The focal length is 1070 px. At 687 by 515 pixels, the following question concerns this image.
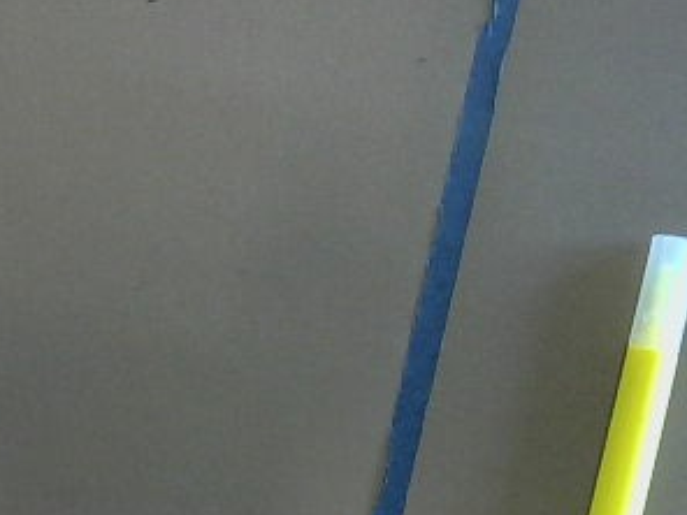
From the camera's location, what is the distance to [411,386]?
0.338 meters

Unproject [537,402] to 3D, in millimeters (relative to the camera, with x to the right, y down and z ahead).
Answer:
(61, 46, 335)

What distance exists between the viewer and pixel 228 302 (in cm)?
34.3

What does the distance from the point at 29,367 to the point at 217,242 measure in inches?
2.85

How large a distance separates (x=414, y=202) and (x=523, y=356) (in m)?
0.060

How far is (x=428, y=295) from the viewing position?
1.116ft

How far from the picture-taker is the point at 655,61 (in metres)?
0.342

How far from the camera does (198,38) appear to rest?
0.352 meters

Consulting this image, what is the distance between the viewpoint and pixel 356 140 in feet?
1.134

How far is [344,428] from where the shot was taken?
1.108 feet

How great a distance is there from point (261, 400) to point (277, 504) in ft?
0.110

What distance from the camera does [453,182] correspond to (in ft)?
1.124

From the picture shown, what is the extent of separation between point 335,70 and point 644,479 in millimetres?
160

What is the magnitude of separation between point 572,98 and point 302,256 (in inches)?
3.89

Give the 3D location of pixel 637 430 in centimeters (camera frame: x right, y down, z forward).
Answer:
(9.0, 5.3, 32.2)

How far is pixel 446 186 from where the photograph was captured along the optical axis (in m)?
0.343

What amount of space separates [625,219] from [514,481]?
90mm

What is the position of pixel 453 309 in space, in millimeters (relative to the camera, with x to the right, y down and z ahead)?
(35, 17, 339)
